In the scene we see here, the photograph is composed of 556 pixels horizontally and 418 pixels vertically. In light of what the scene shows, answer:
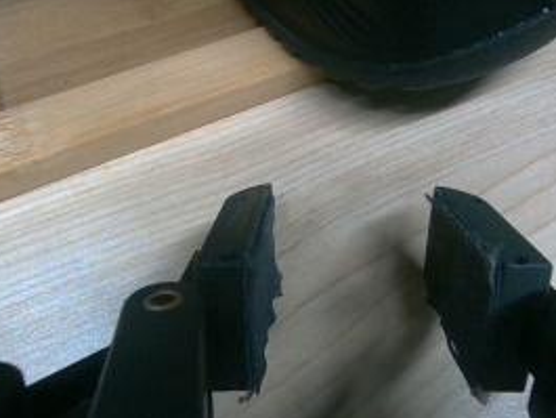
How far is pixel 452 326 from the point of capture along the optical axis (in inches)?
3.23

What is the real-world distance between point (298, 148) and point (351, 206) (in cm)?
2.4

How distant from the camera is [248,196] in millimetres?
92

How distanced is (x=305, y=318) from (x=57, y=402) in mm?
54

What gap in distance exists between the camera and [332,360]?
0.324ft

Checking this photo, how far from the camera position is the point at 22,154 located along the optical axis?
118mm

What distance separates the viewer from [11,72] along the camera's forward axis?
0.139m

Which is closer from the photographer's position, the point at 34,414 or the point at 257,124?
the point at 34,414

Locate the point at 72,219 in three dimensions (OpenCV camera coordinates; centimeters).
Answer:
(-5.2, 0.3, 12.0)

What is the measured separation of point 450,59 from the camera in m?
0.103

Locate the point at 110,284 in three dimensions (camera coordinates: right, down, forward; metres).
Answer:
(-0.039, 0.018, 0.111)

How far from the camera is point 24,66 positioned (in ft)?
0.460

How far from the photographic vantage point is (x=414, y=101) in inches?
5.32

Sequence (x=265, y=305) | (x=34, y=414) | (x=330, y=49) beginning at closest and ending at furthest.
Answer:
(x=34, y=414)
(x=265, y=305)
(x=330, y=49)

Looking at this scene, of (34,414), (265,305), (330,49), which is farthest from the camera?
(330,49)

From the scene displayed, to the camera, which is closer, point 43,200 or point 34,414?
point 34,414

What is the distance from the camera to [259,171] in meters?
0.125

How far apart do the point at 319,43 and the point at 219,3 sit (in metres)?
0.054

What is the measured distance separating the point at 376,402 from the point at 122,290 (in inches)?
2.47

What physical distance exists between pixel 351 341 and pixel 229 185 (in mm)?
51

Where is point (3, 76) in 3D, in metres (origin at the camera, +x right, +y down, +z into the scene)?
(-0.080, -0.038, 0.138)

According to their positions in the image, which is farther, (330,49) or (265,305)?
(330,49)

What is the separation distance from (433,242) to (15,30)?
142 mm
